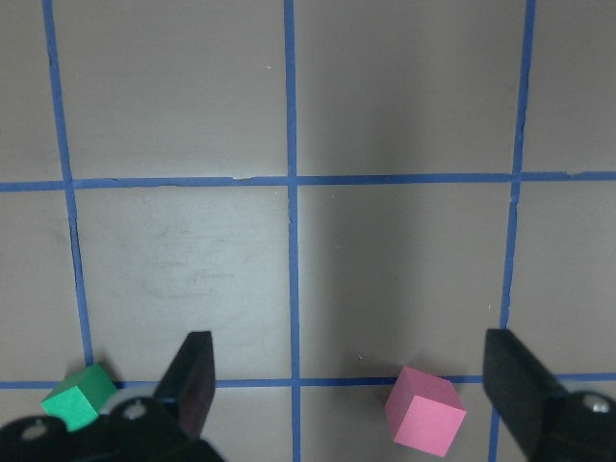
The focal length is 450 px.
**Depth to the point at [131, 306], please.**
Roughly 50.2 centimetres.

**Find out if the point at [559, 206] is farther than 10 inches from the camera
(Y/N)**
Y

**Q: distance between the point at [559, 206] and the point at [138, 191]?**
I get 45.0 centimetres.

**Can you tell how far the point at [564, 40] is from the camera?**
It's about 44.8 centimetres away.

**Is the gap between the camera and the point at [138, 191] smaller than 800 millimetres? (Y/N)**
Y

